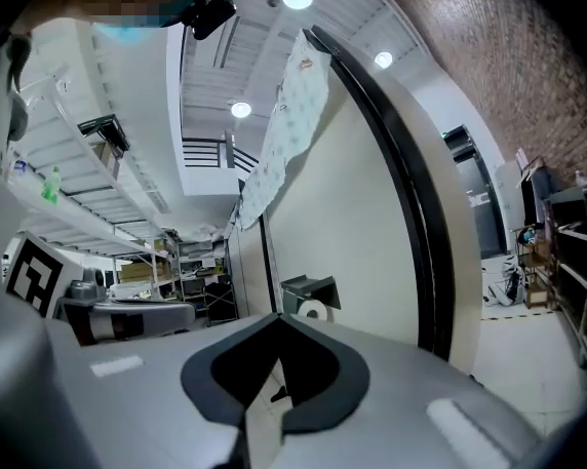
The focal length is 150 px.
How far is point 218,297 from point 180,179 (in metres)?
1.984

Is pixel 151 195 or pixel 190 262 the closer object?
pixel 151 195

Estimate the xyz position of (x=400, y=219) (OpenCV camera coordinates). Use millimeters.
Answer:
(164, -24, 213)

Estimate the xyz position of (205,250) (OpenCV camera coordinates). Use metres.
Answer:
(-1.959, 0.365, 3.141)

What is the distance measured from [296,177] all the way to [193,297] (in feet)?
11.692

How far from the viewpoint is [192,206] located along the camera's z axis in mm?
2763

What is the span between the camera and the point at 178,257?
285.7 cm

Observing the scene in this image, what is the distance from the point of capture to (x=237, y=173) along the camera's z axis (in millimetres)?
2894

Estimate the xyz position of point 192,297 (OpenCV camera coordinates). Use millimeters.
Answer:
(-2198, 1375, 2844)

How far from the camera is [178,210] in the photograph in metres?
2.802

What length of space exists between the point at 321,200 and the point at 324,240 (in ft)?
0.356

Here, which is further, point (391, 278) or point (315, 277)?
point (315, 277)

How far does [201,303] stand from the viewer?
9.439 ft

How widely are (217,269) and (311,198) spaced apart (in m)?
3.328

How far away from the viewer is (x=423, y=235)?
0.189 metres

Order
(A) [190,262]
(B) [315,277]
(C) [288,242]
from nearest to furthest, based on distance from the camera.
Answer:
1. (B) [315,277]
2. (C) [288,242]
3. (A) [190,262]

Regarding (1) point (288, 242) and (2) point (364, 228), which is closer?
(2) point (364, 228)

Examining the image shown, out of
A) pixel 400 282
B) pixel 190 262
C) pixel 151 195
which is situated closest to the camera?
pixel 400 282

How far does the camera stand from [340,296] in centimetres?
37.7

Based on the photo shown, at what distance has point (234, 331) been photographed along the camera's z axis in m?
0.074

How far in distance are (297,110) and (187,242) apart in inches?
141.27

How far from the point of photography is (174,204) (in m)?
2.599

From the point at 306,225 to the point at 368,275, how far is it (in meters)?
0.274
